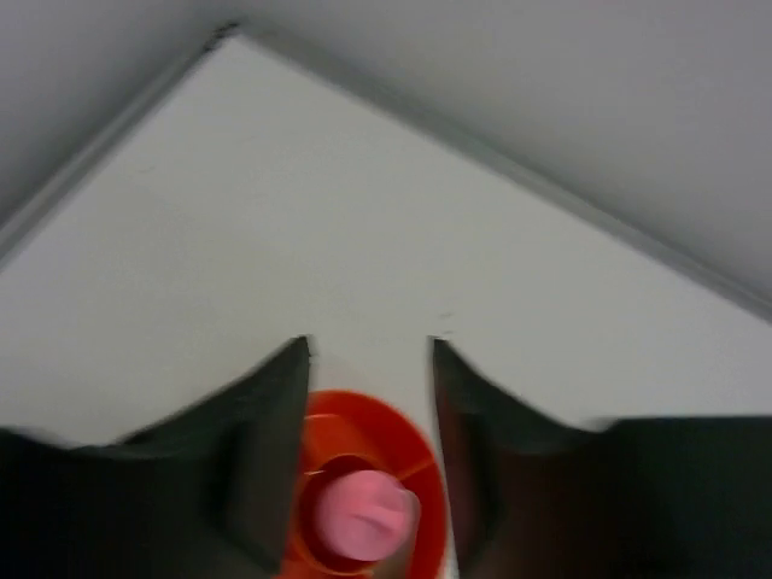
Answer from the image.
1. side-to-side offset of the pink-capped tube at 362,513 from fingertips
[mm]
7 to the left
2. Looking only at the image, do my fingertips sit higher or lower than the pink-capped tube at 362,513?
higher
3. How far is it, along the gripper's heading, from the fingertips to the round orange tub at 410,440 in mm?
50
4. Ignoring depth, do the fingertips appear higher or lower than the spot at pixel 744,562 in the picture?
higher
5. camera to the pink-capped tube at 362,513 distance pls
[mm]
230
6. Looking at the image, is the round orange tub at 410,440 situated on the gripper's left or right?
right
